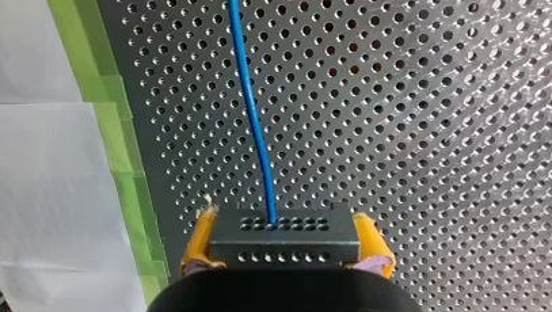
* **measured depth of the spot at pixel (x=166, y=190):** 47 centimetres
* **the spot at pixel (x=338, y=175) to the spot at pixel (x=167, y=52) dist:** 21 centimetres
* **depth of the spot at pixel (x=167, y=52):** 40 centimetres
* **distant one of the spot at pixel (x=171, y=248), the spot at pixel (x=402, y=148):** the spot at pixel (x=171, y=248)
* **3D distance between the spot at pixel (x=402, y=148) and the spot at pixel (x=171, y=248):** 30 centimetres
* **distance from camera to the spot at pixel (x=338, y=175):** 43 centimetres
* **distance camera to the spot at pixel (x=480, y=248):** 44 centimetres
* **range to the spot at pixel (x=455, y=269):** 45 centimetres
